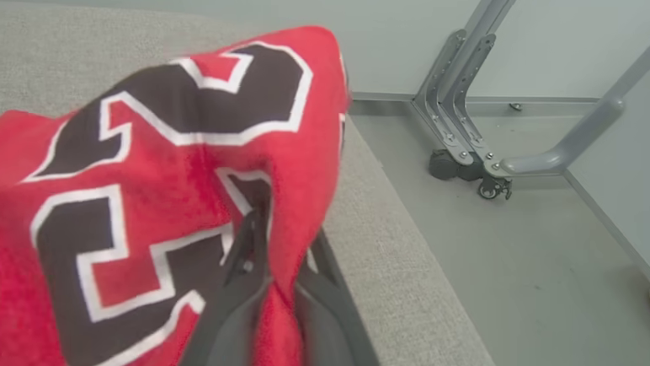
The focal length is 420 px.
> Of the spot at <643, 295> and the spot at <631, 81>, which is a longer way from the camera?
The spot at <643, 295>.
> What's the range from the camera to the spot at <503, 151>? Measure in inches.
The spot at <503, 151> sits about 42.1 inches away.
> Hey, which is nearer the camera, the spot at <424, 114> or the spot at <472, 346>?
Should be the spot at <472, 346>.
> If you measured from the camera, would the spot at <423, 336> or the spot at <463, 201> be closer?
I'd say the spot at <423, 336>.
